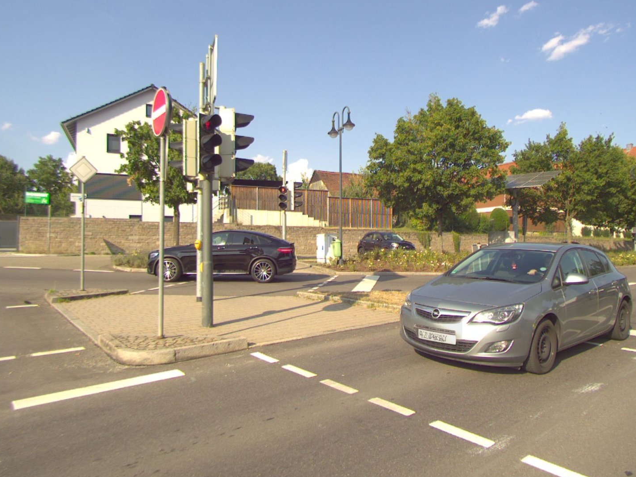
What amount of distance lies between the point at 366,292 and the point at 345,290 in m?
0.51

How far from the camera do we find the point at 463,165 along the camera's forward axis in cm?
1999

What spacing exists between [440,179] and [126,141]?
13.8 m

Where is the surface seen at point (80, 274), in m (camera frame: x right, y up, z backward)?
(-8.10, -1.17, -15.28)

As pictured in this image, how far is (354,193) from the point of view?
40.8 meters

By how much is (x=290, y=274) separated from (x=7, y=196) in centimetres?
5419

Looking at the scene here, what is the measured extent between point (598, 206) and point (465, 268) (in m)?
24.8

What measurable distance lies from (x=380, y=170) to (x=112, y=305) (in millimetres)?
15714

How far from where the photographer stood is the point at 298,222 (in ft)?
118

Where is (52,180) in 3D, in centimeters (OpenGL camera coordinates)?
(-4522, 943, -7643)

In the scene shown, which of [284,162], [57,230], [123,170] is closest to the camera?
[284,162]

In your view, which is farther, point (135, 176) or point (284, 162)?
point (135, 176)

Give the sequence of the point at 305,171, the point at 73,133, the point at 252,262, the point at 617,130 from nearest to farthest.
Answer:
the point at 252,262, the point at 617,130, the point at 73,133, the point at 305,171

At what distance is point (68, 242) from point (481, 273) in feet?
91.1

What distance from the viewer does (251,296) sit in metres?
10.3

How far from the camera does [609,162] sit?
79.5 feet

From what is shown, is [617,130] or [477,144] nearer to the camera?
[477,144]

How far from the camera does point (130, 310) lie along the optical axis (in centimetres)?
832

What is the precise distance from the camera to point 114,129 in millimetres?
18275

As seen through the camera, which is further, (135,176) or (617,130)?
(617,130)

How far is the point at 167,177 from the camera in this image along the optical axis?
20.1 ft

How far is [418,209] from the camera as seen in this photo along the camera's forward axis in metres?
20.7

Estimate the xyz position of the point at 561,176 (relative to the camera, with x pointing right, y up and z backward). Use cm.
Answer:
(1410, 345, -2517)
